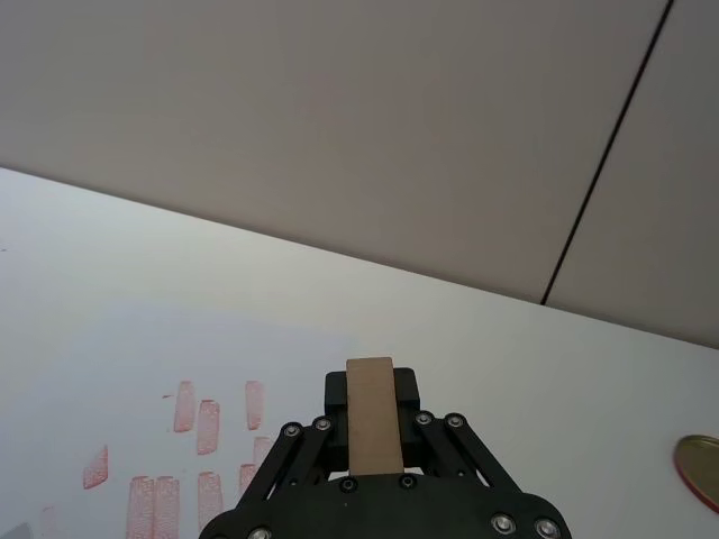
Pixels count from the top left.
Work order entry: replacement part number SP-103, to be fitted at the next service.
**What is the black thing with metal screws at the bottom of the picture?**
A robot gripper

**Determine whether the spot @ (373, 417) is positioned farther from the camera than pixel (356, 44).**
Nope

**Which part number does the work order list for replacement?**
The work order lists part number SP-103.

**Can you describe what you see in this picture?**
A black gripper holds a tan rectangular block above a white surface with reddish rectangular marks on the left, a round gold object with a red edge on the right, and a pale panelled wall behind.

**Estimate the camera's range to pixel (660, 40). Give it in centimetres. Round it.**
32 centimetres

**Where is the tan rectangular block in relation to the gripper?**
The tan block is held between the jaws of the gripper.

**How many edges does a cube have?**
Twelve edges

